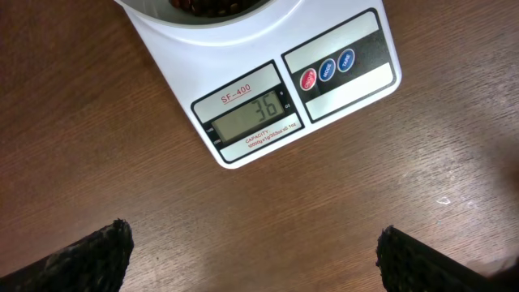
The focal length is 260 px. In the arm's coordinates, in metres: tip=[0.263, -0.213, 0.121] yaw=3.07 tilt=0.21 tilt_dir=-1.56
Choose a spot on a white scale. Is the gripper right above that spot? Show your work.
White scale: pixel (268, 89)
Where the gripper would land: (261, 153)
Offset right in the image ≈ 0.004 m
Offset up in the image ≈ 0.049 m
Image right, in the arm's axes = (cos(yaw), sin(yaw)) = (cos(3.07), sin(3.07)) = (-0.997, 0.072)
Image up, in the arm's axes = (-sin(yaw), cos(yaw)) = (-0.072, -0.997)
Move = offset right × image right + offset up × image up = 0.004 × (-0.997, 0.072) + 0.049 × (-0.072, -0.997) = (-0.008, -0.049) m
Target = tip + move = (0.263, -0.213) + (-0.008, -0.049) = (0.255, -0.262) m
Distance to move = √((-0.008)² + (-0.049)²) = 0.050 m
Lined up (within 0.02 m)? 0.050 ≥ 0.02, so no
